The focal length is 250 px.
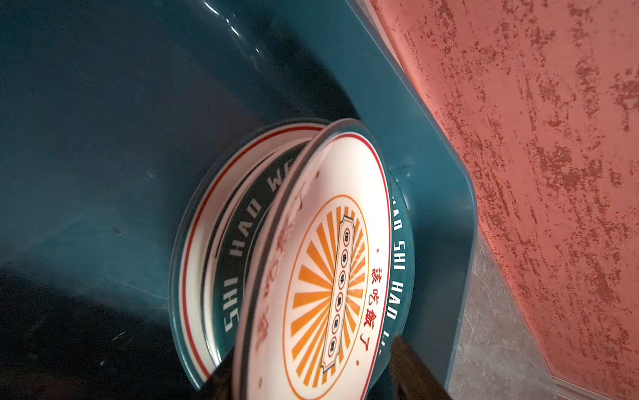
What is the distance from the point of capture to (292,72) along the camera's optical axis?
189 millimetres

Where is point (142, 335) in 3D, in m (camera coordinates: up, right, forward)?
(-0.069, -0.097, 0.137)

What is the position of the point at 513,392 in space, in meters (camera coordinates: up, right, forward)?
(-0.348, 0.375, 0.475)

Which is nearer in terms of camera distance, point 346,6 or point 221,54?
point 346,6

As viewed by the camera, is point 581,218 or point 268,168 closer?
point 268,168

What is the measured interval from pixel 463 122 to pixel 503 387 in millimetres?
454

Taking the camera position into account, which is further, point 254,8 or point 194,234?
point 254,8

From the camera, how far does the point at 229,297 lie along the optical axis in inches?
5.06

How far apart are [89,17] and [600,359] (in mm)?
910

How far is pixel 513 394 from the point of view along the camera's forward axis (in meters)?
0.474

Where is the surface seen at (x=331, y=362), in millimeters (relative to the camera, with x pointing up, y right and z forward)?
(-91, 7, 148)

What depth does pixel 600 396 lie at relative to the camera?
0.635 m

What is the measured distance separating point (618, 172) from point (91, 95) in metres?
0.466

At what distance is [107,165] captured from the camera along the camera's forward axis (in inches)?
5.21

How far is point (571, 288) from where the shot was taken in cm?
42.8

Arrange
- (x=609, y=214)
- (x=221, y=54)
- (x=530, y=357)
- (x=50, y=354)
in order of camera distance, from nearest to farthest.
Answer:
(x=50, y=354), (x=221, y=54), (x=609, y=214), (x=530, y=357)

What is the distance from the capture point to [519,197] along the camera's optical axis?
0.365 meters

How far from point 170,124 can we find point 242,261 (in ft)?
0.285

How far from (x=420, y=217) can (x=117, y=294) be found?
25.7 cm

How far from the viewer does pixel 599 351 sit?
50.4cm

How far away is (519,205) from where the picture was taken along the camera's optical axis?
1.225 feet

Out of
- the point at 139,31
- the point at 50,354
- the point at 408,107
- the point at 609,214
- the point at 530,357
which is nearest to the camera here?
the point at 50,354

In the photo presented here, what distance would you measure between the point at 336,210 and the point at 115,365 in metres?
0.139
